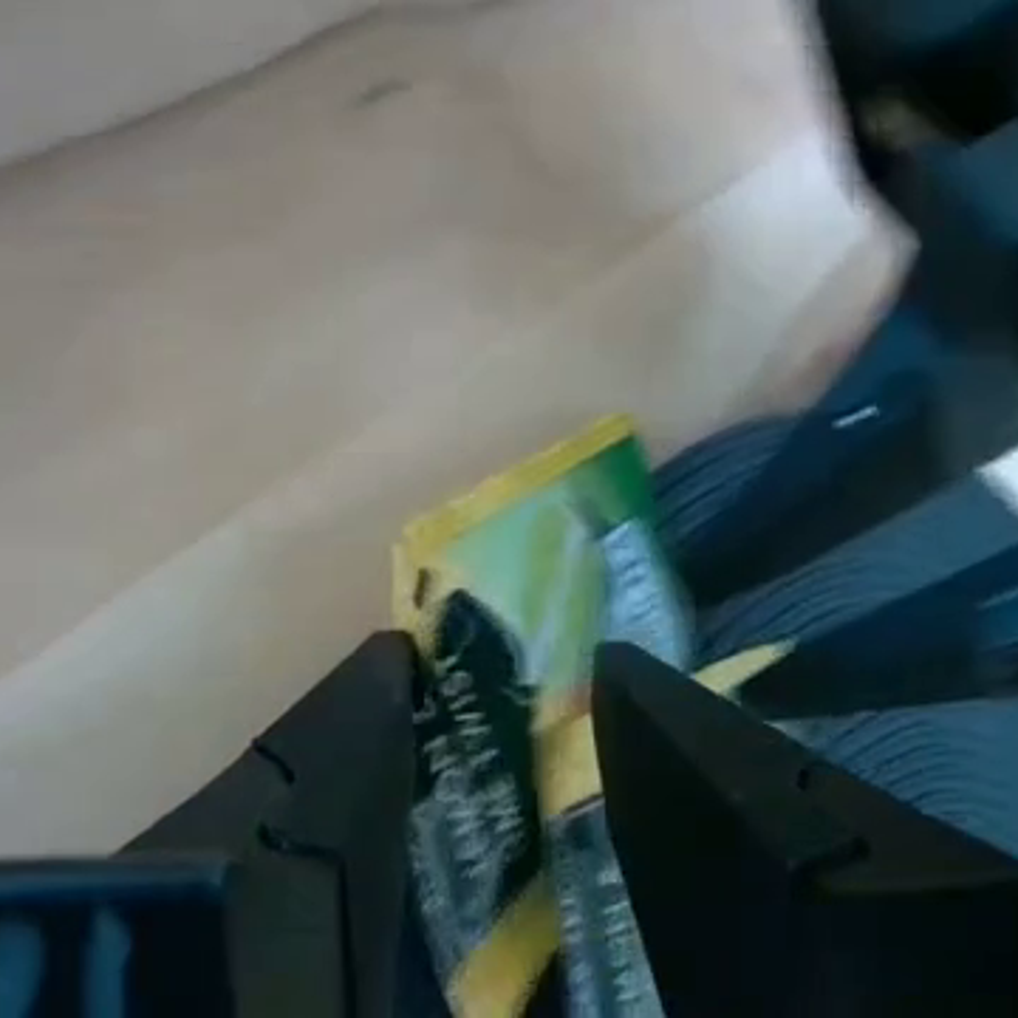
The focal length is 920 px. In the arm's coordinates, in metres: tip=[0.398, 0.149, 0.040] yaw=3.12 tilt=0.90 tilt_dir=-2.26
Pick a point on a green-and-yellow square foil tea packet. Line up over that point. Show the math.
Green-and-yellow square foil tea packet: at (544, 612)
Where the gripper would land: (461, 686)
Offset right in the image: about 0.016 m
Offset up in the image: about 0.012 m
Image right, in the arm's axes = (cos(yaw), sin(yaw)) = (cos(3.12), sin(3.12)) = (-1.000, 0.022)
Image up, in the arm's axes = (-sin(yaw), cos(yaw)) = (-0.022, -1.000)
Move = offset right * image right + offset up * image up = 0.016 * (-1.000, 0.022) + 0.012 * (-0.022, -1.000) = (-0.016, -0.012) m
Goal = tip + move = (0.398, 0.149) + (-0.016, -0.012) = (0.382, 0.137) m
Distance to move = sqrt((-0.016)^2 + (-0.012)^2) = 0.02000 m
Lined up before the move (within 0.02 m)? 0.02000 >= 0.02, so no
